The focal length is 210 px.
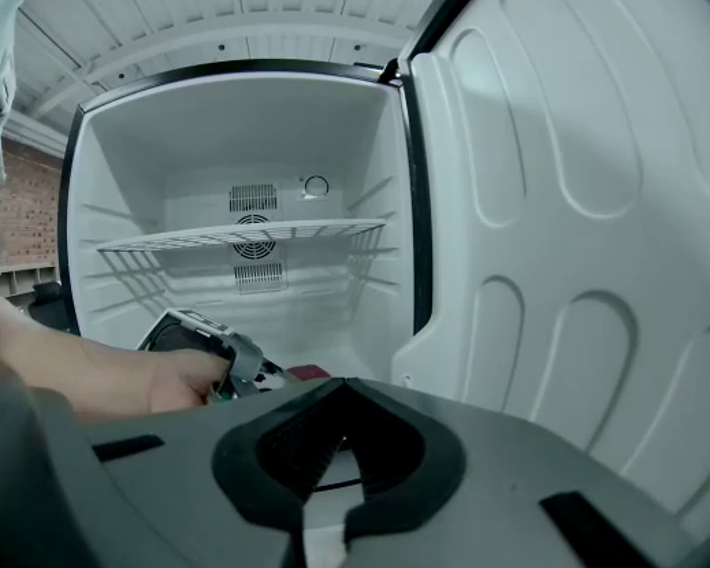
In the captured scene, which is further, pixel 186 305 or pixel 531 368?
pixel 186 305

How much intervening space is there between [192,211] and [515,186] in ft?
1.48

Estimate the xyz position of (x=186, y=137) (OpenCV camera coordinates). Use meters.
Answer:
(-0.219, -0.192, 0.188)

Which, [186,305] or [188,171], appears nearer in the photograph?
[188,171]

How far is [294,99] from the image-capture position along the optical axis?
0.18 meters

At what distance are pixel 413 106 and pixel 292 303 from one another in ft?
1.17

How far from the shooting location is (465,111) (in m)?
0.11

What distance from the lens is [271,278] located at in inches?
14.58

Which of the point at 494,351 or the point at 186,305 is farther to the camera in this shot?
the point at 186,305

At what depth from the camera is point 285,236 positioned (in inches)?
12.20

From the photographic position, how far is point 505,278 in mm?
110

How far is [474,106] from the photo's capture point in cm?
10.2

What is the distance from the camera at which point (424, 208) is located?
168mm

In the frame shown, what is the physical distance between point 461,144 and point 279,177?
0.33 m

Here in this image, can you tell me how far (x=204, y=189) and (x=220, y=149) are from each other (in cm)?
10.4

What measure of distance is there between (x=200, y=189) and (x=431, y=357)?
1.443ft

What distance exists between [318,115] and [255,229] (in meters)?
0.17

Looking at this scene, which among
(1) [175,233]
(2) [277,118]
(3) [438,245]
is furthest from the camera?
(2) [277,118]

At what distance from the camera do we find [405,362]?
154mm

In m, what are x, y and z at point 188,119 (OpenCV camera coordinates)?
(-0.197, -0.195, 0.162)

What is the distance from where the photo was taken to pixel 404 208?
8.21 inches

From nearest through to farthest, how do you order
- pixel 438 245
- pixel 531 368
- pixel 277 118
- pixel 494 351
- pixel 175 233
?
pixel 531 368
pixel 494 351
pixel 438 245
pixel 175 233
pixel 277 118

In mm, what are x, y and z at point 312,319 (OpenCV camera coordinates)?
(-84, 71, 404)
